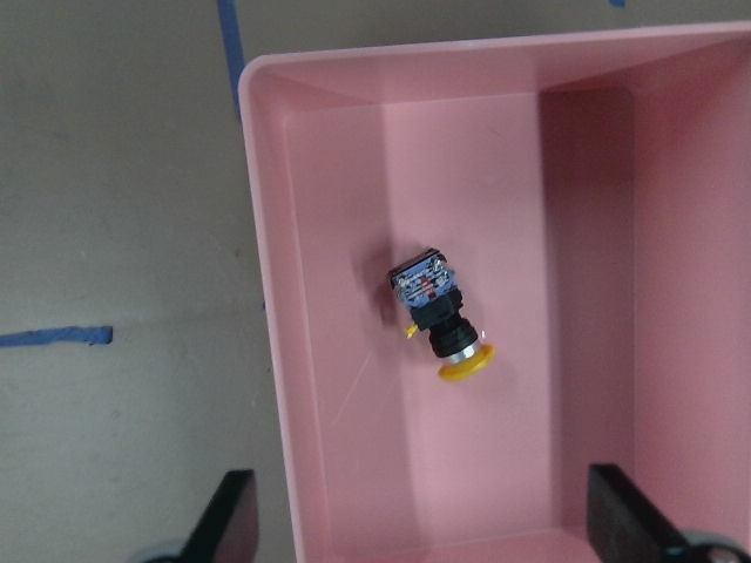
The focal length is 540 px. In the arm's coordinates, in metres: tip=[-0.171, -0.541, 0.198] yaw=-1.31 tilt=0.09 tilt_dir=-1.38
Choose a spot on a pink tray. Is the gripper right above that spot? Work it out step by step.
Pink tray: at (575, 167)
Where the gripper would land: (370, 340)
Gap right in the picture ≈ 0.132 m
Gap up in the picture ≈ 0.108 m
Picture right, in the arm's axes = (cos(yaw), sin(yaw)) = (cos(-1.31), sin(-1.31)) = (0.258, -0.966)
Picture up, in the arm's axes = (-sin(yaw), cos(yaw)) = (0.966, 0.258)
Move = gap right × picture right + gap up × picture up = 0.132 × (0.258, -0.966) + 0.108 × (0.966, 0.258) = (0.138, -0.100) m
Goal = tip + move = (-0.171, -0.541) + (0.138, -0.100) = (-0.033, -0.641) m
Length of the move = √(0.138² + (-0.100)²) = 0.170 m
Lined up (within 0.02 m)? 0.170 ≥ 0.02, so no
